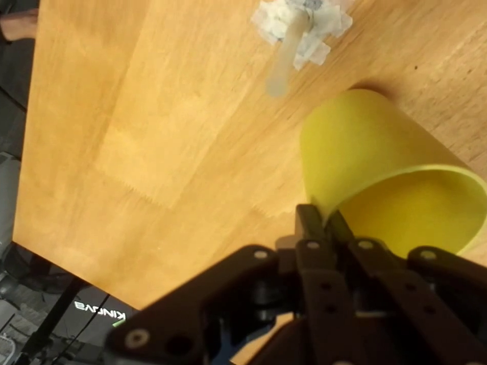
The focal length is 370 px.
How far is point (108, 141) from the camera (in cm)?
30.9
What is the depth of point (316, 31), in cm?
20.6
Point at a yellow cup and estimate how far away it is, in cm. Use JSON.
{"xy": [385, 176], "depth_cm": 14.0}
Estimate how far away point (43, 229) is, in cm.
43.2
